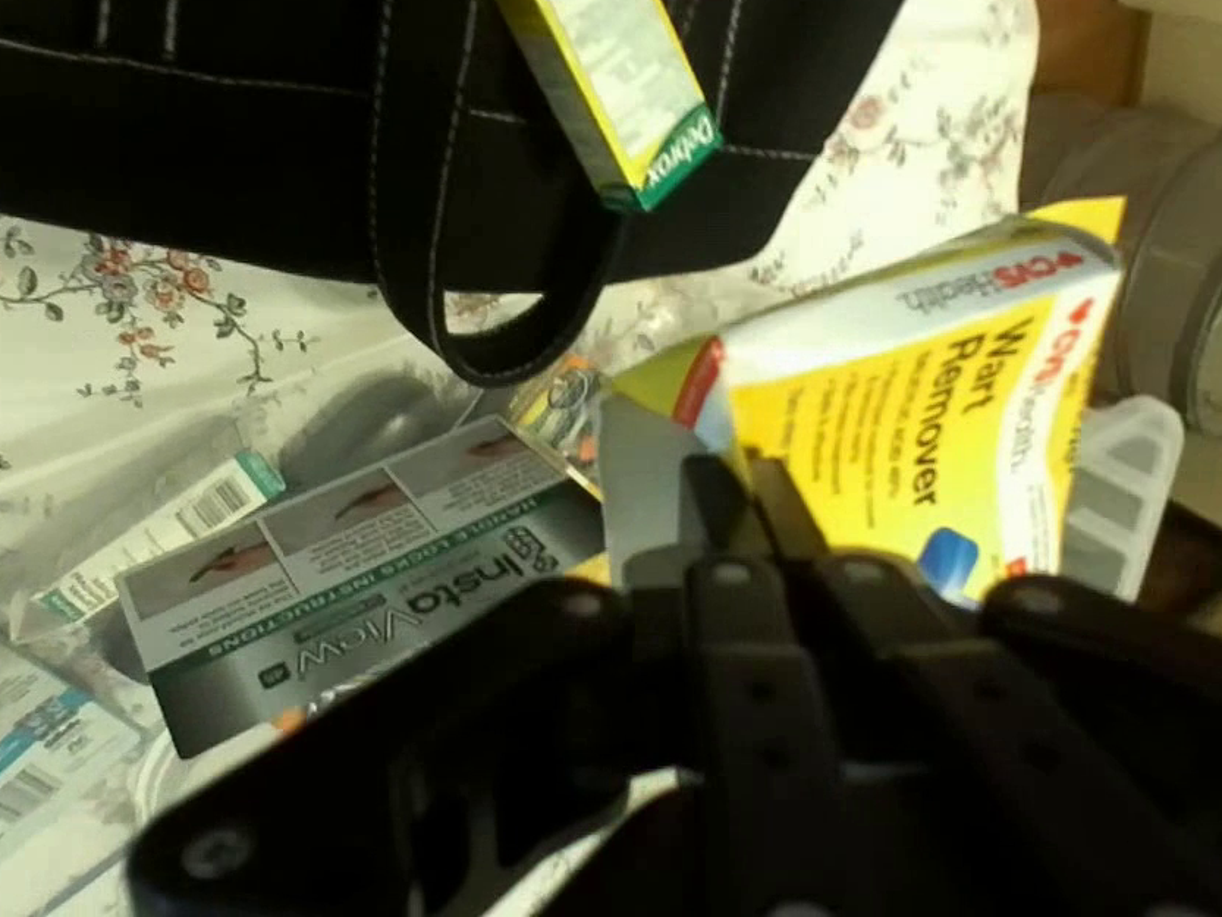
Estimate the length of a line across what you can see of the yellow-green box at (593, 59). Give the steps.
True size ≈ 4.9 cm
Edges: (538, 87), (670, 21)
Size in pixels = √((670 − 538)² + (87 − 21)²) = 148 px
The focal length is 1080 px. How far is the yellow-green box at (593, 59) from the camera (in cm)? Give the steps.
Depth = focal length × true size / size in pixels = 1080 × 4.9 / 148 = 35.8 cm
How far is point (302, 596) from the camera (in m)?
0.348
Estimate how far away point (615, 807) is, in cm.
12.3
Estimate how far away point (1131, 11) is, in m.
2.083
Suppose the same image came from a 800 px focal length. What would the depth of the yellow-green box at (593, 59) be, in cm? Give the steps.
Depth = focal length × true size / size in pixels = 800 × 4.9 / 148 = 26.5 cm
